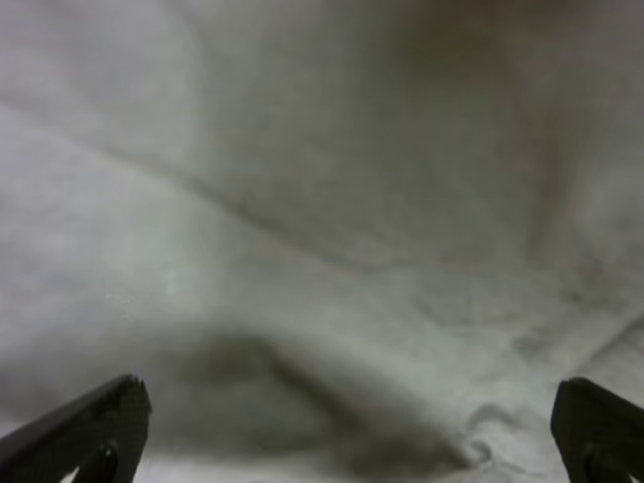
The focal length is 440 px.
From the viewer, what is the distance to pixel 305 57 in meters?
0.11

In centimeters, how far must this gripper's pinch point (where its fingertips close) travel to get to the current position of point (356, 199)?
6.1

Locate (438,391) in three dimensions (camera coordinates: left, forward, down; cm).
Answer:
(-4.8, 17.7, 6.2)

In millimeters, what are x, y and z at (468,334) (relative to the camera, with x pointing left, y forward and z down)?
(-54, 156, 34)

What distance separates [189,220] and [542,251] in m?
0.12

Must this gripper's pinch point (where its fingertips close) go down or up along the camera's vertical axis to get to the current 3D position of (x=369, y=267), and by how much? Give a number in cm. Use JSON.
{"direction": "up", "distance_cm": 2.6}

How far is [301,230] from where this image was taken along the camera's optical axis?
0.14 m

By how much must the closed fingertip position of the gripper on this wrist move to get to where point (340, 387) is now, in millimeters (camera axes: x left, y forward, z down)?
(-2, 92, 28)

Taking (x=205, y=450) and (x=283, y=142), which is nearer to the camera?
(x=283, y=142)

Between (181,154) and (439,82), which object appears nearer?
(439,82)

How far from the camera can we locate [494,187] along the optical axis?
4.79 inches

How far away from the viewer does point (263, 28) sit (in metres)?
0.11

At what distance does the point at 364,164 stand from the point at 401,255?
0.113ft

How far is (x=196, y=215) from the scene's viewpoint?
5.84 inches

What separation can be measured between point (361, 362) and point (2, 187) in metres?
0.15

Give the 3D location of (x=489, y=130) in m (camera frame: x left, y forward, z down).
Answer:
(-0.045, 0.113, -0.030)

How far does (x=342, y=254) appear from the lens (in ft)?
0.48

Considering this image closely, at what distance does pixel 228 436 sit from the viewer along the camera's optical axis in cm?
22.9

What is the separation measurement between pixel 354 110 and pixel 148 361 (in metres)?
0.15

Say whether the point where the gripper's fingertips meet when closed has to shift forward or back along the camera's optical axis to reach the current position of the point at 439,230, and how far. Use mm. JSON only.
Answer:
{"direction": "forward", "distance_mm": 39}

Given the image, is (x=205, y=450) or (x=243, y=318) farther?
(x=205, y=450)

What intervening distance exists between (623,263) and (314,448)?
0.544ft

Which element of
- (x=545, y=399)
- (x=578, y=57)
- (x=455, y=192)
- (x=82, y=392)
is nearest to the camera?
(x=578, y=57)

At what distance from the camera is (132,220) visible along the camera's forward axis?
15.5 cm

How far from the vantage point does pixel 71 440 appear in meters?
0.07

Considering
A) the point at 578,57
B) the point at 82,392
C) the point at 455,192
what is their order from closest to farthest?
the point at 578,57
the point at 455,192
the point at 82,392

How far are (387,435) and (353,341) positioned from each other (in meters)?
0.06
